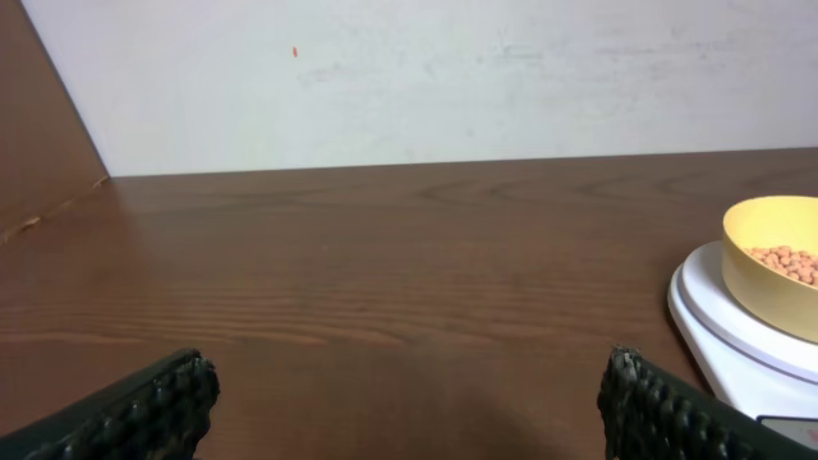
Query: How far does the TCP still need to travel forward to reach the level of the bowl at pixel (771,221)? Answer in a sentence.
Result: Ignoring sideways offset, the bowl at pixel (771,221) is ahead of the fingertips along the approach axis by 20.2 centimetres.
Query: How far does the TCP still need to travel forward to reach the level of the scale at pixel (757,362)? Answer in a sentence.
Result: Ignoring sideways offset, the scale at pixel (757,362) is ahead of the fingertips along the approach axis by 12.0 centimetres.
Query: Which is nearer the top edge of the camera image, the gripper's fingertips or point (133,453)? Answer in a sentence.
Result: The gripper's fingertips are nearer the top of the camera image than point (133,453).
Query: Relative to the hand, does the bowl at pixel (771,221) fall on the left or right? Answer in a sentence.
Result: In this image, the bowl at pixel (771,221) sits on the gripper's right.
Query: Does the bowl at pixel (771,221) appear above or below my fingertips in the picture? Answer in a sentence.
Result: The bowl at pixel (771,221) appears above the fingertips in the picture.
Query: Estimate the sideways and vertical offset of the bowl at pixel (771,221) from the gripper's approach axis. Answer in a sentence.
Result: The alignment correction needed for the bowl at pixel (771,221) in the gripper's frame is 26.3 centimetres to the right and 5.4 centimetres down.
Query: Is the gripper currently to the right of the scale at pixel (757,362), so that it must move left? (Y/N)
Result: N
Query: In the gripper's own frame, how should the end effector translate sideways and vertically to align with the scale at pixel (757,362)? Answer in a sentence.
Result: The sideways and vertical offset from the gripper's axis to the scale at pixel (757,362) is 21.2 centimetres to the right and 11.1 centimetres down.
